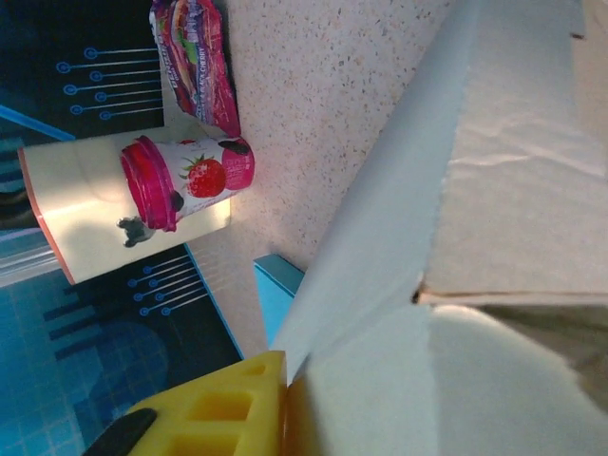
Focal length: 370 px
What's the distance from my viewpoint to the spot at pixel <368, 128>? A rough figure will do.
231 mm
How far off is the spot at pixel <362, 120> from whoever took this picture? A rough figure will do.
232 mm
Depth of the spot at pixel <364, 63> from the viewer? A rough figure will do.
215 mm
